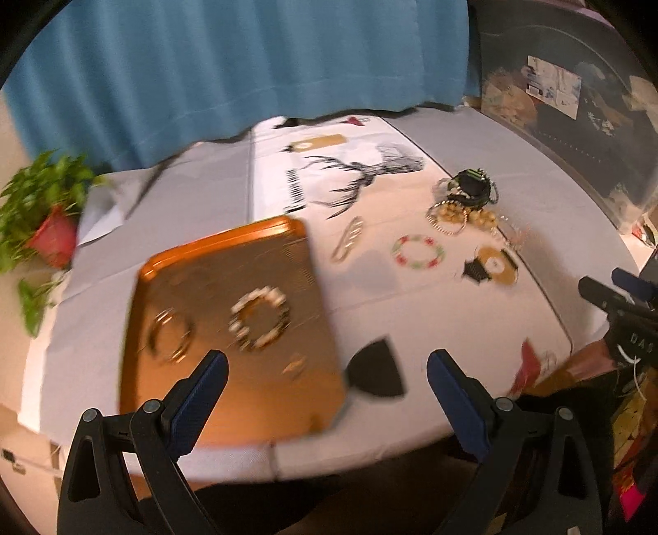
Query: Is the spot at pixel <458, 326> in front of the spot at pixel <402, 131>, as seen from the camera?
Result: yes
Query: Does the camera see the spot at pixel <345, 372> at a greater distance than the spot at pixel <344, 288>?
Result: no
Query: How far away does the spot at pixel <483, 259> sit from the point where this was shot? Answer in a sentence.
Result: The spot at pixel <483, 259> appears at a camera distance of 253 mm.
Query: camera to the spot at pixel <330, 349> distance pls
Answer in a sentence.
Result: The distance between the lens and the spot at pixel <330, 349> is 219 mm.
